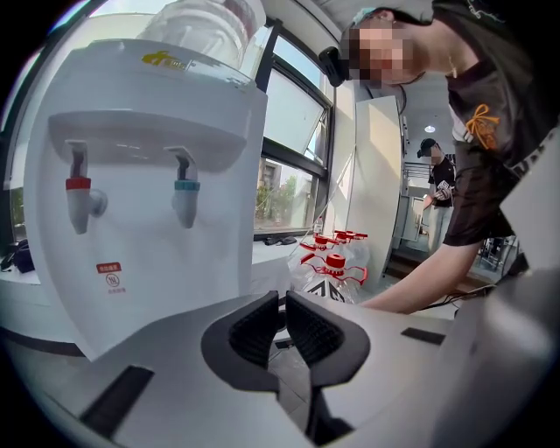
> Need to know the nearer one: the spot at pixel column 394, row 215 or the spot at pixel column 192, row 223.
spot at pixel column 192, row 223
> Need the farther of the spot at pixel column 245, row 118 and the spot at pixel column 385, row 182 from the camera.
spot at pixel column 385, row 182
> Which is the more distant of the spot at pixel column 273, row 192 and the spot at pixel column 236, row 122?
spot at pixel column 273, row 192
